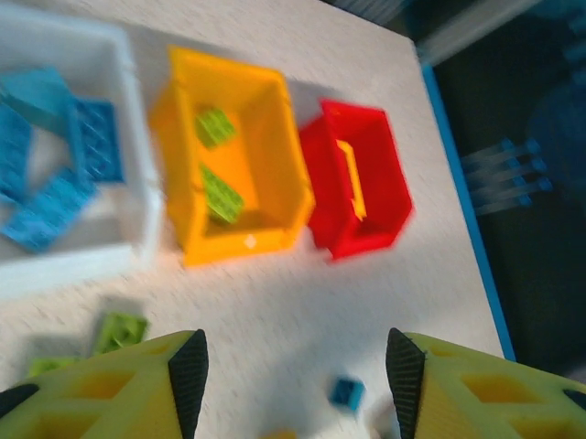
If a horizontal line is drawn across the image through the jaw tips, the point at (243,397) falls below it.
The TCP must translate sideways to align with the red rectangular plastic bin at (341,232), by 0.05 m right.
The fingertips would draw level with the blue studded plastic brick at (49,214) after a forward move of 0.16 m.
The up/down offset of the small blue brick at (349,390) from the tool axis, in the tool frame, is 0.27 m down.
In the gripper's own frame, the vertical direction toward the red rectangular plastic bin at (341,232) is down.
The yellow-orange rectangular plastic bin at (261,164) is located 0.31 m from the end effector's fingertips.
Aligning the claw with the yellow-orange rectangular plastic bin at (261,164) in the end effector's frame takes 0.04 m left and 0.05 m down.
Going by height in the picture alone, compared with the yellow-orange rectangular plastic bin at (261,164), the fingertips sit lower.
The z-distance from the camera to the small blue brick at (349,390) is 0.39 m.
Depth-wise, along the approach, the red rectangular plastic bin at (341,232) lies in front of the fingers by 0.27 m.
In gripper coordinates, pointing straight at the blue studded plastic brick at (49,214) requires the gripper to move down.
